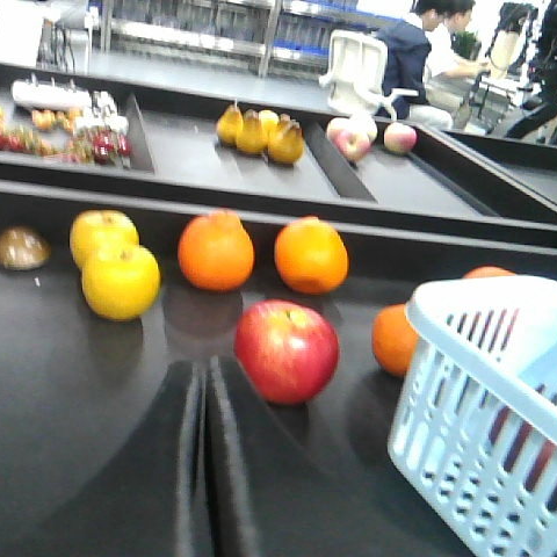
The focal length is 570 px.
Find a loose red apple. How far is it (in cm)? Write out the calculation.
Position in the image: (287, 352)
Edges: (234, 352), (339, 352)
Size in pixels = 339 - 234 = 105 px
Actual size ≈ 10.4 cm
Distance = focal length * actual size / size in pixels = 570 * 10.4 / 105 = 56.5 cm
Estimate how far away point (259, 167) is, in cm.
135.4
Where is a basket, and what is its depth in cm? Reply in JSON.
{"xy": [462, 431], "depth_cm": 44.7}
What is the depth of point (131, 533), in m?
0.06
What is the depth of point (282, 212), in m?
0.95
